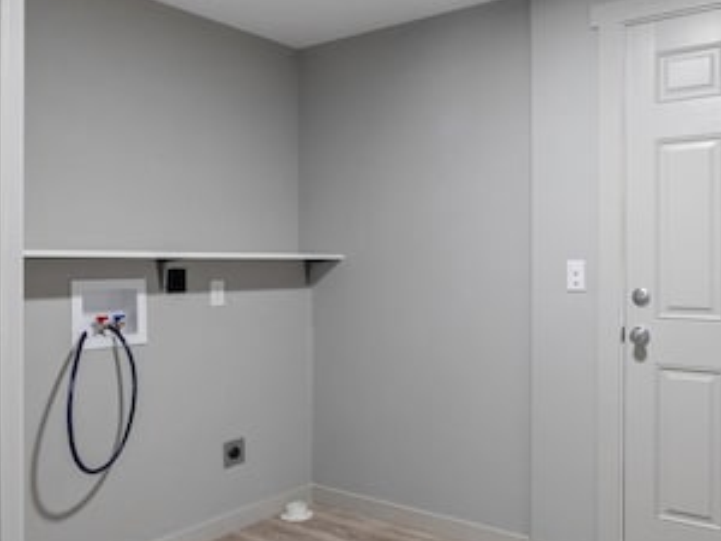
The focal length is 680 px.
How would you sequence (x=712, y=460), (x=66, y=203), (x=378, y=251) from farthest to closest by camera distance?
(x=378, y=251) > (x=66, y=203) > (x=712, y=460)

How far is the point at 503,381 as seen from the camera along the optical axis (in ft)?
9.72

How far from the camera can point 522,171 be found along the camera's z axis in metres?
2.87

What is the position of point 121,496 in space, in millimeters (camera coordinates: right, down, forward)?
(-964, 927, 2925)

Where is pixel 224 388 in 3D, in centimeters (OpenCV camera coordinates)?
(-62, 56, 331)

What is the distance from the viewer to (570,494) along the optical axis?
2.68 meters

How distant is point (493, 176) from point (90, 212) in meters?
1.69

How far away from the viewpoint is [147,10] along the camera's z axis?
3024 millimetres

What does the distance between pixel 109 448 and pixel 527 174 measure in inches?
81.6

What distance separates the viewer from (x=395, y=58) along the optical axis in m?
3.31

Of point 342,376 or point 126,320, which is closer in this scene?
point 126,320

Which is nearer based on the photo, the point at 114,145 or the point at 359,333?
the point at 114,145

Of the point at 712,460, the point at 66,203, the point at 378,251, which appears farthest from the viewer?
the point at 378,251

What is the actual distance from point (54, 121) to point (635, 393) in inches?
96.7

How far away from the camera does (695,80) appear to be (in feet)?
7.61

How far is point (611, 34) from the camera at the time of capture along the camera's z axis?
2.50 meters

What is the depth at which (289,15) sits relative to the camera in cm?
320

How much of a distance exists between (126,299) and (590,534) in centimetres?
212

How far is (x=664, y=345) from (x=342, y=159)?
6.12 feet

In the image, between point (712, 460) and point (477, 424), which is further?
point (477, 424)

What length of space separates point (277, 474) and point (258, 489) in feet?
0.44

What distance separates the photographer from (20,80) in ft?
6.36

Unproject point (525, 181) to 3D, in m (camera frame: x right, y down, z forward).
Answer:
(0.72, -0.39, 2.86)
